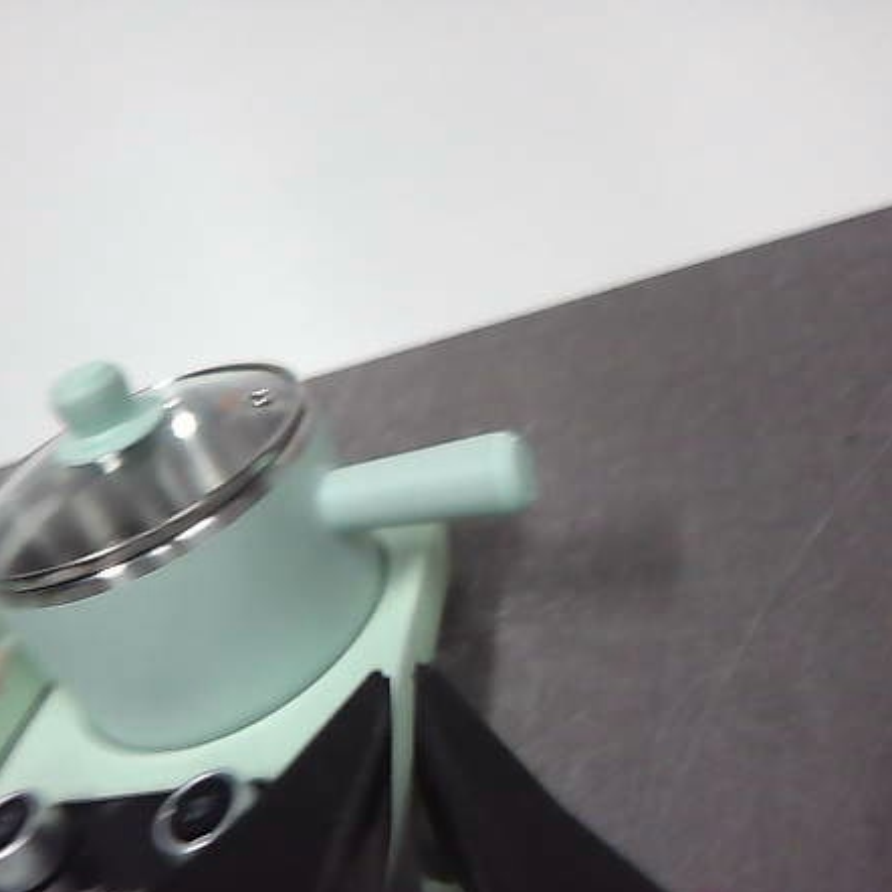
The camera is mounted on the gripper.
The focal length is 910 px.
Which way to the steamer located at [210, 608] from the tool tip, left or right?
left
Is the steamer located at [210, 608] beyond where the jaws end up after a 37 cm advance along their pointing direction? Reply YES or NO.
NO
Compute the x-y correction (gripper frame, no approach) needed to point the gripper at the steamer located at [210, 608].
left by 6.9 cm / down by 9.2 cm
